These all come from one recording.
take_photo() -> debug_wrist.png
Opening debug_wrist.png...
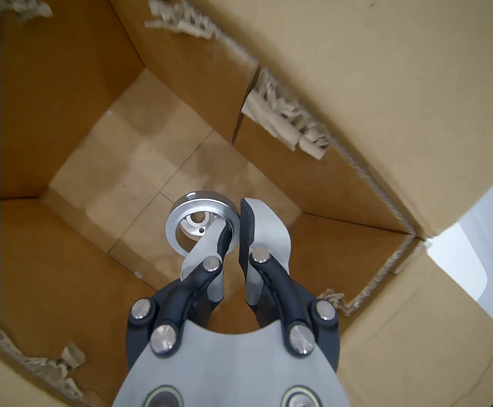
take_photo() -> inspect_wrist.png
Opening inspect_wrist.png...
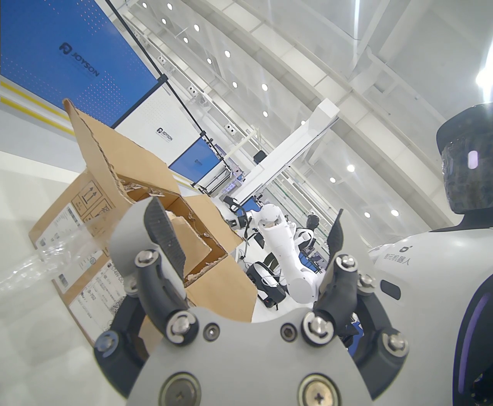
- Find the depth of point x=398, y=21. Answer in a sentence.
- The camera is 299.4 centimeters from point x=398, y=21.
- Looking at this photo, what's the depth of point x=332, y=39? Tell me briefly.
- Close to 401.1 centimeters.
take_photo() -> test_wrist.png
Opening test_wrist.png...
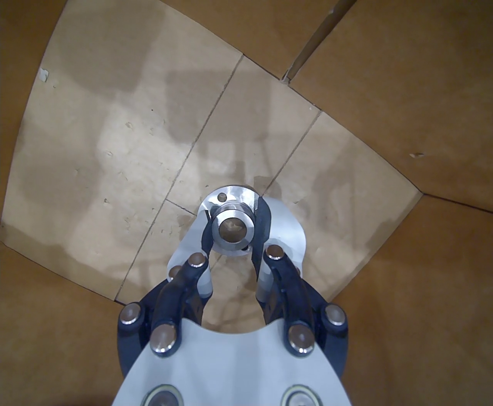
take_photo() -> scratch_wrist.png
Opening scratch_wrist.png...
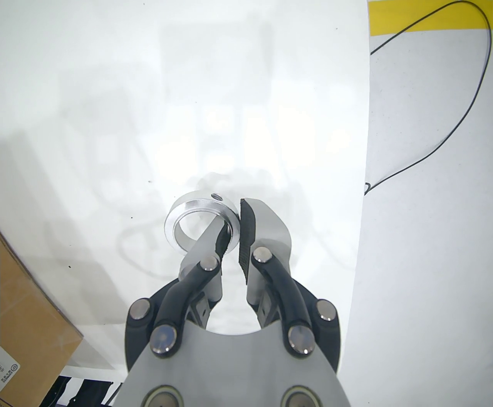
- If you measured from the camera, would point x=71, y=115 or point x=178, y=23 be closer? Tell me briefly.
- Closer: point x=178, y=23
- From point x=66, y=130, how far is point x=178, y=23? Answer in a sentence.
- I'd say 11.0 centimeters.
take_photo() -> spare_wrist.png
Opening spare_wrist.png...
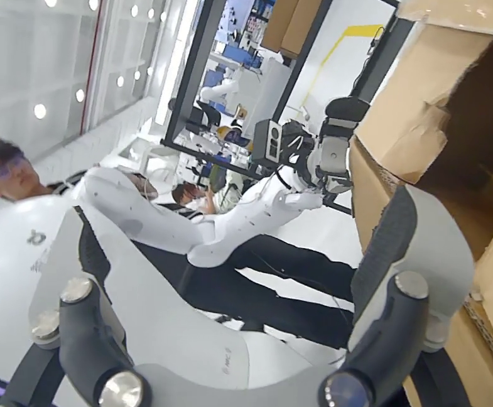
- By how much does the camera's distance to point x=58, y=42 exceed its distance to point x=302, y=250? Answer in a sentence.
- Point x=58, y=42 sits 330.2 centimeters further back.
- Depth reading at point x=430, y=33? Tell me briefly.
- Somewhere near 24.3 centimeters.
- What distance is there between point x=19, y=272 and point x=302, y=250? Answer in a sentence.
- I'd say 94.7 centimeters.
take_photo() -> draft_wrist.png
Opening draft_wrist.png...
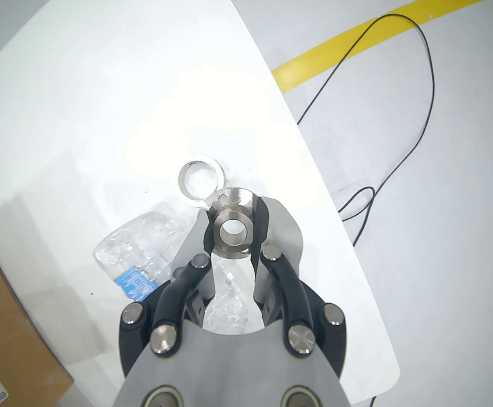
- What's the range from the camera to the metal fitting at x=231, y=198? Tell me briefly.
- Looks like 12.5 centimeters.
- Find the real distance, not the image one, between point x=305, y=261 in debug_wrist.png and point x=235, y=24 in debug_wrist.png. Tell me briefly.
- Estimated: 20.6 centimeters.
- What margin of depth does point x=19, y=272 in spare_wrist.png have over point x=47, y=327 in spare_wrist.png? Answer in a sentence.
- Point x=19, y=272 in spare_wrist.png is farther by 23.5 centimeters.
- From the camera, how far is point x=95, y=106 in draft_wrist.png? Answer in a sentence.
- The depth is 18.2 centimeters.
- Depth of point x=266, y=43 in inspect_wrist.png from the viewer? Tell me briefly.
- 480.4 centimeters or so.
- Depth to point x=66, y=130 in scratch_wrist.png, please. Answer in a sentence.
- Its depth is about 13.1 centimeters.
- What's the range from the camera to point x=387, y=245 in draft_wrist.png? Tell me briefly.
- 70.0 centimeters from the camera.
